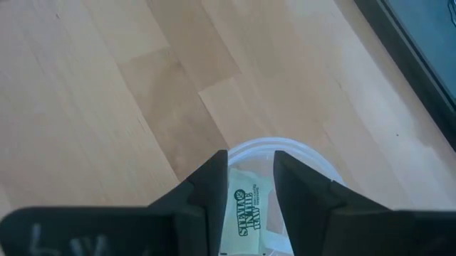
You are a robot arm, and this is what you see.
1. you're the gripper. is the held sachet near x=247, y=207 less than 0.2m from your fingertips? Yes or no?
Yes.
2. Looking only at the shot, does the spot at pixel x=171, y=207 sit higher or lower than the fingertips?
Lower.
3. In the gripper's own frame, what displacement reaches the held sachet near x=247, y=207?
Right by 0.004m / down by 0.063m / forward by 0.049m.
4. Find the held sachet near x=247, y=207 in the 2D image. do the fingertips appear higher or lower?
Higher.
